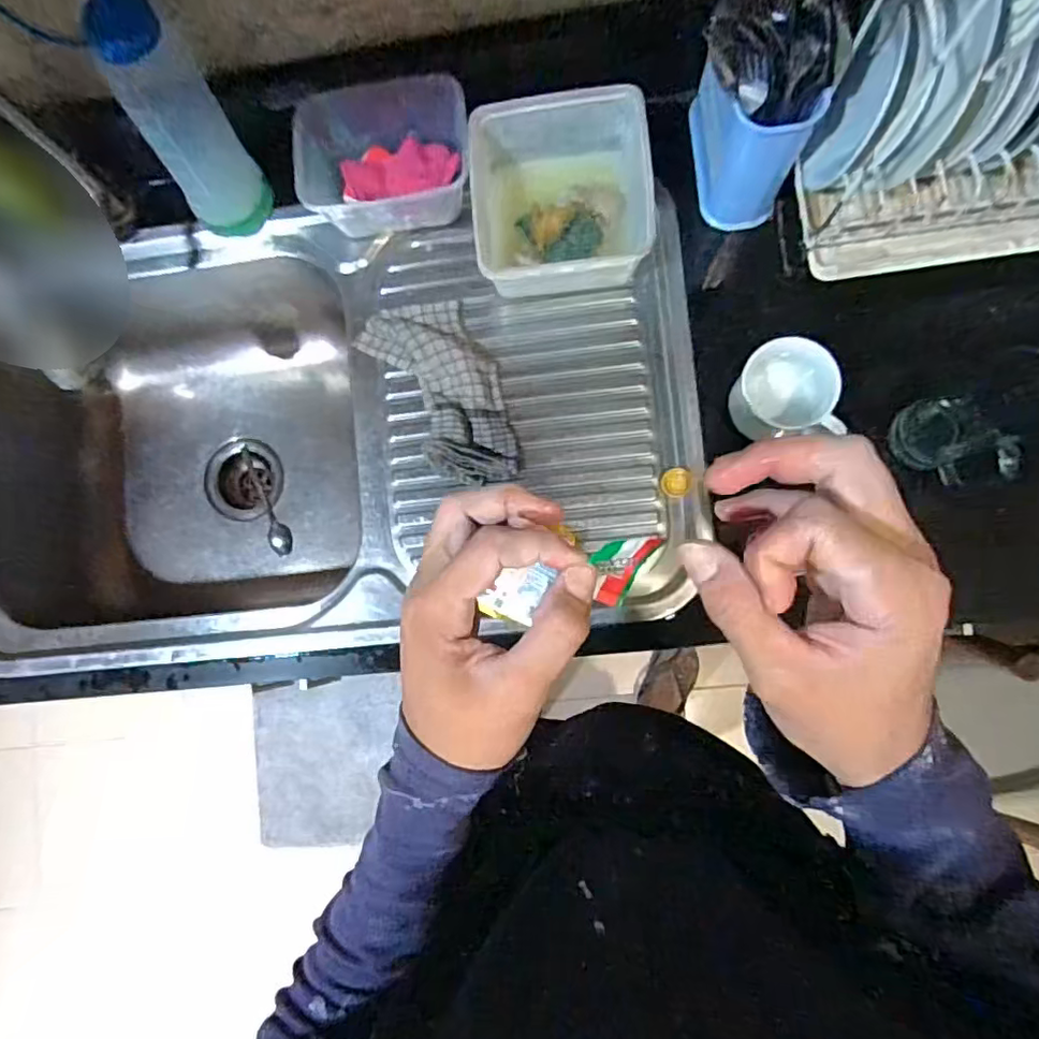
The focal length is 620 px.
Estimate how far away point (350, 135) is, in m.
0.62
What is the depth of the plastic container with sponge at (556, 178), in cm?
62.8
